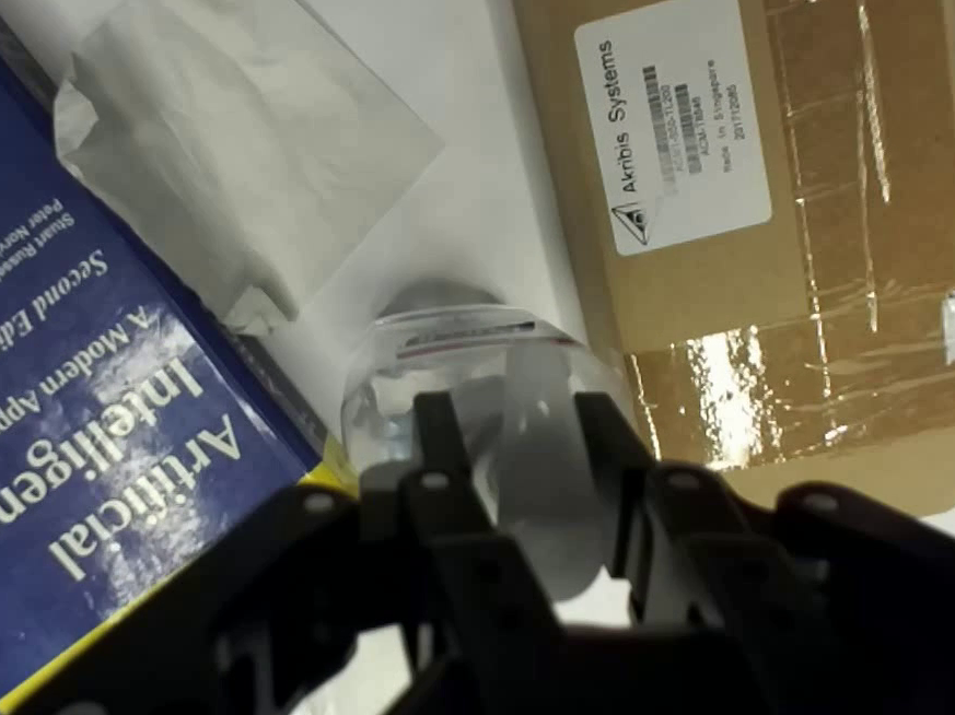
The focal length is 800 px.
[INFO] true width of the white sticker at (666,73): 53 millimeters
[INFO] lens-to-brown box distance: 280 millimeters
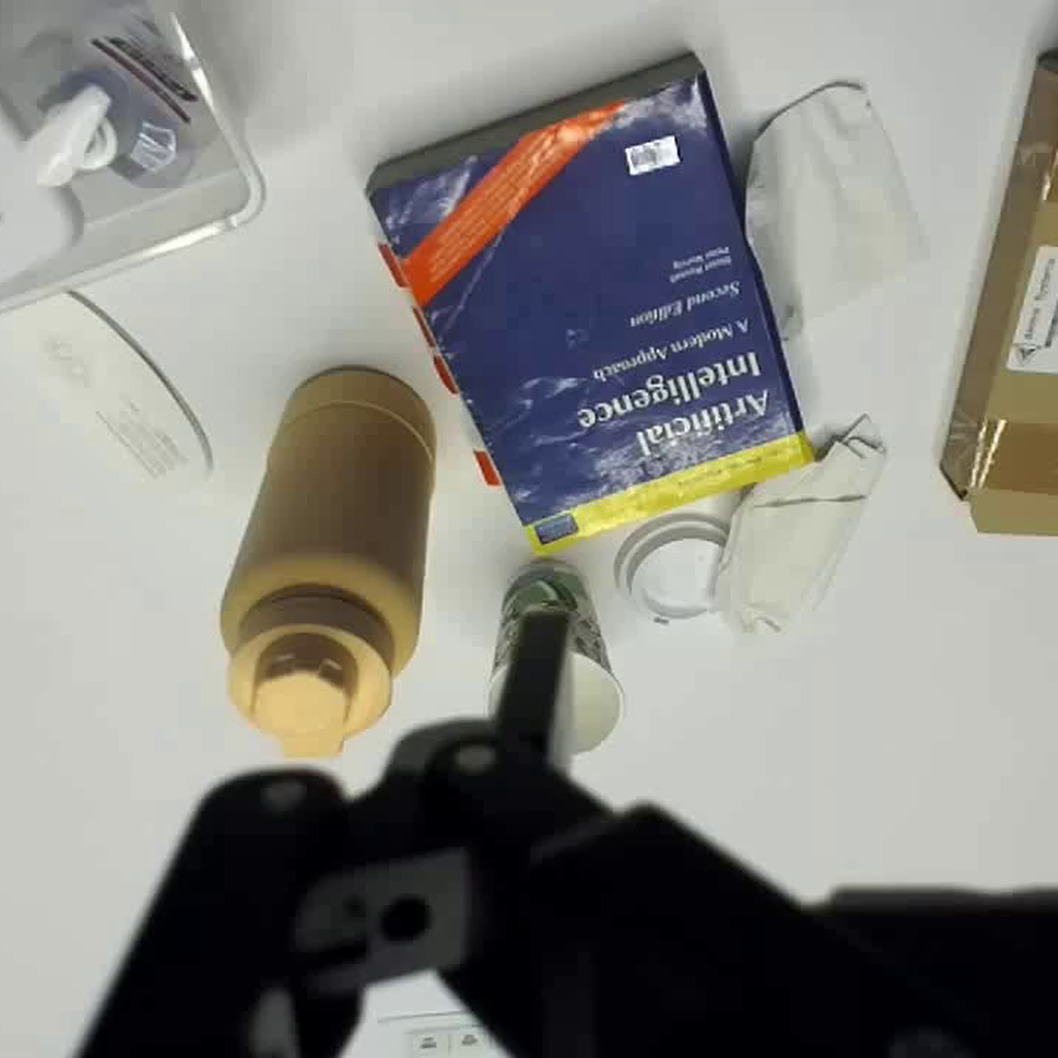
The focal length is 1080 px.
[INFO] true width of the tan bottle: 88 millimeters
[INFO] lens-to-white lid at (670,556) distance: 735 millimeters
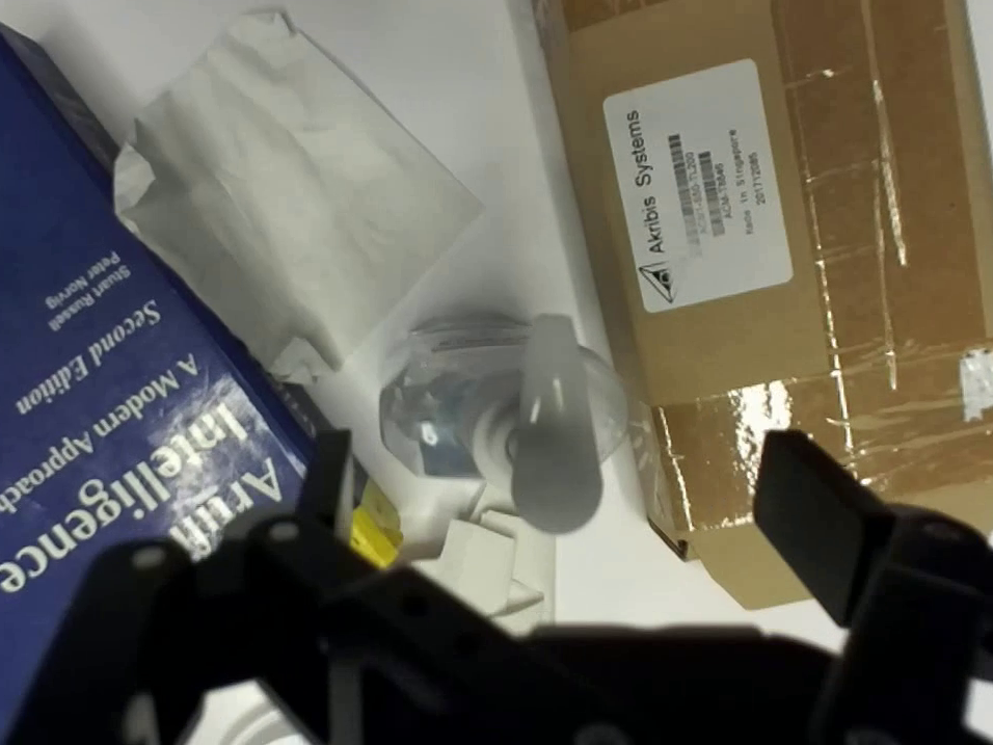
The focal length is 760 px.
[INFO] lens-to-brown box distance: 274 millimeters
